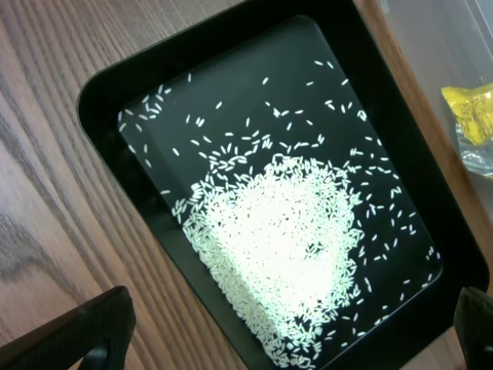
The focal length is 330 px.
gripper lateral delta to the black tray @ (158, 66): 8.7 centimeters left
Cam-frame end effector up/down to face the black tray: up
forward end effector travel left to the black tray: 15.1 centimeters
